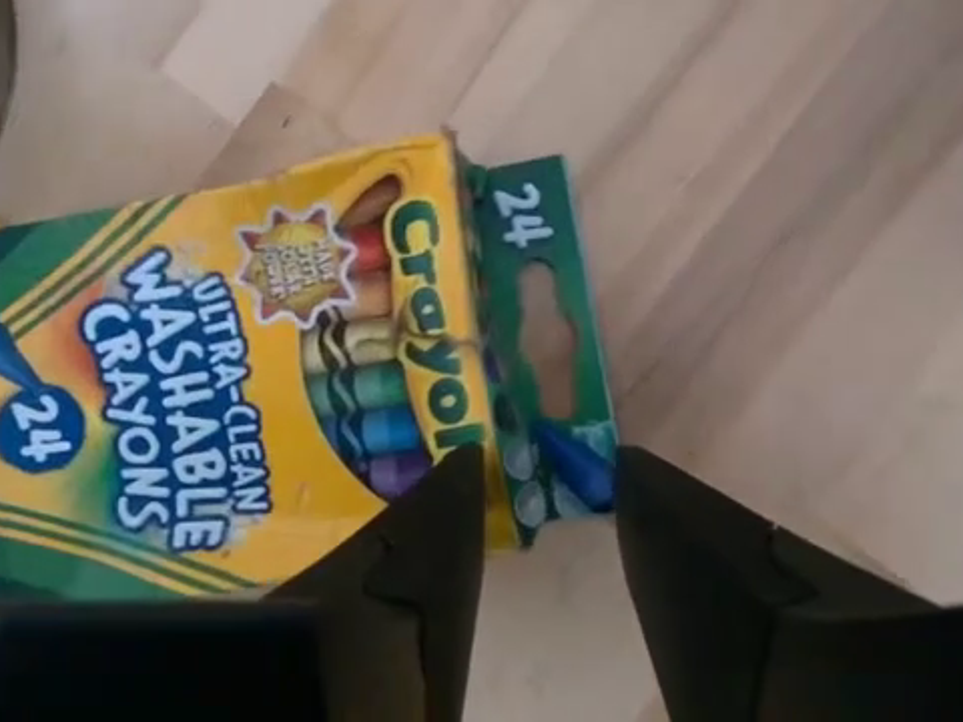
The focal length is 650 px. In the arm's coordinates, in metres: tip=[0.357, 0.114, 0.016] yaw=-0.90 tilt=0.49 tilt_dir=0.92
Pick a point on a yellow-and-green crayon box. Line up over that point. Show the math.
Yellow-and-green crayon box: at (227, 382)
Going straight down, the gripper lands at: (553, 479)
Error right in the picture ≈ -0.055 m
Error up in the picture ≈ 0.016 m
Picture right, in the arm's axes = (cos(yaw), sin(yaw)) = (cos(-0.90), sin(-0.90)) = (0.622, -0.783)
Picture up, in the arm's axes = (-sin(yaw), cos(yaw)) = (0.783, 0.622)
Move = error right · picture right + error up · picture up = -0.055 · (0.622, -0.783) + 0.016 · (0.783, 0.622) = (-0.022, 0.053) m
Goal = tip + move = (0.357, 0.114) + (-0.022, 0.053) = (0.335, 0.167) m
Length of the move = √((-0.022)² + 0.053²) = 0.057 m
Lined up before the move (within 0.02 m)? 0.057 ≥ 0.02, so no
